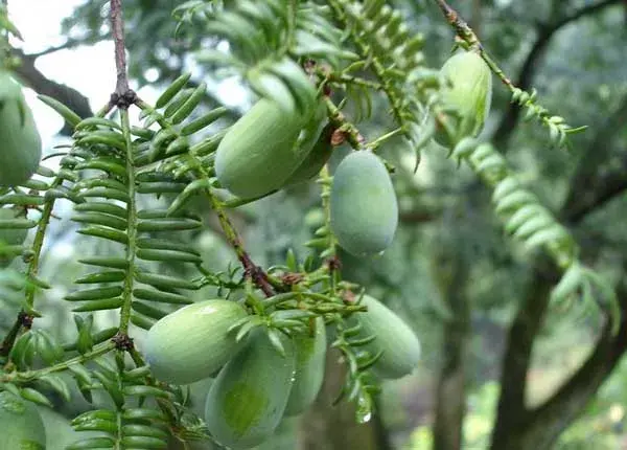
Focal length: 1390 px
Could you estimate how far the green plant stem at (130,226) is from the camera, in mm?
370 mm
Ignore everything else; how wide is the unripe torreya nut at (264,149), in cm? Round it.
2 cm
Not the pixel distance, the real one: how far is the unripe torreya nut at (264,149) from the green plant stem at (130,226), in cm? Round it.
5 cm
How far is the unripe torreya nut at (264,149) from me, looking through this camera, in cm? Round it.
34 cm
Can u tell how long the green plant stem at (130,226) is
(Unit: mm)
59 mm
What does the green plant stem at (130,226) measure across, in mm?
2 mm
